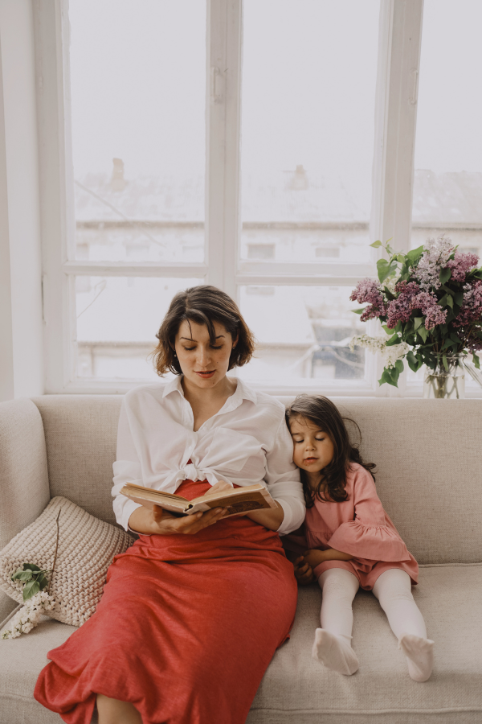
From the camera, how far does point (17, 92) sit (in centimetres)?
193

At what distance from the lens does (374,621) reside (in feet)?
4.24

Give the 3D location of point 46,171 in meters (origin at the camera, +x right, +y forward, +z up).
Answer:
(-0.84, 2.14, 0.82)

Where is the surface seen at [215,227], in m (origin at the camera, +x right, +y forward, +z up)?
(-0.11, 2.17, 0.59)

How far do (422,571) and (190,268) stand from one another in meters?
1.47

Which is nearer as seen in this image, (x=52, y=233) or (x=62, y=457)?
(x=62, y=457)

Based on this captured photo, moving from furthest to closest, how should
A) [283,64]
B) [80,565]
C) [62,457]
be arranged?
[283,64] > [62,457] > [80,565]

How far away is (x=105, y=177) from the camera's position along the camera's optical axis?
2.21 metres

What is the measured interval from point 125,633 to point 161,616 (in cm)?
9

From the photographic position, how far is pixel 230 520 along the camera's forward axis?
1.34 metres

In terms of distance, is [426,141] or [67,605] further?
[426,141]

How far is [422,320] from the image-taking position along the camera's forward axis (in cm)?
167

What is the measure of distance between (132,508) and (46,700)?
1.53ft

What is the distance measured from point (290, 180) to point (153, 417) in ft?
4.32

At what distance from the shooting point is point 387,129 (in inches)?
83.8

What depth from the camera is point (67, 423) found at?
163 centimetres

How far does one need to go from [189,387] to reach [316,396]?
409 millimetres

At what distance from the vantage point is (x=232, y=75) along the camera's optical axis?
2090mm

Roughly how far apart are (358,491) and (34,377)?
4.67ft

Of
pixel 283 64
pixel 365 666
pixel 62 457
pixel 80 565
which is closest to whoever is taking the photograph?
pixel 365 666

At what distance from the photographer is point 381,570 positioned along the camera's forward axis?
4.61 feet

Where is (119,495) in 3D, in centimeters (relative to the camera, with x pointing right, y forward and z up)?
(-35, 144, -39)
